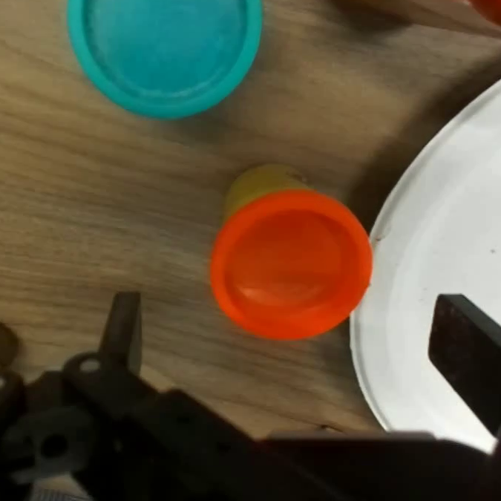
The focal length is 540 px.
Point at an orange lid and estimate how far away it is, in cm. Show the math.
Pixel: (291, 263)
Endpoints: (241, 327), (326, 195)
Span in the image = √((326 − 241)² + (327 − 195)²) = 157 px
Real span ≈ 4.8 cm
Depth = focal length × real span / span in the image = 540 × 4.8 / 157 = 16.5 cm
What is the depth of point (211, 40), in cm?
14.5
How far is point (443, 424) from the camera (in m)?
0.253
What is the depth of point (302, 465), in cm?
8.8
